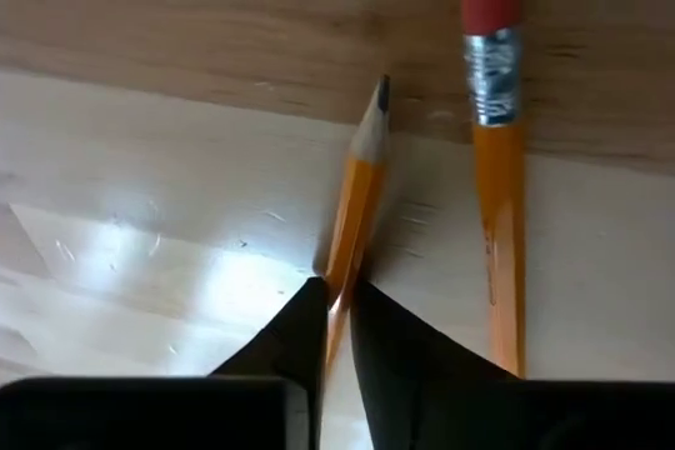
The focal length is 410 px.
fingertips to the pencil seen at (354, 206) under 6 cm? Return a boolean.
true
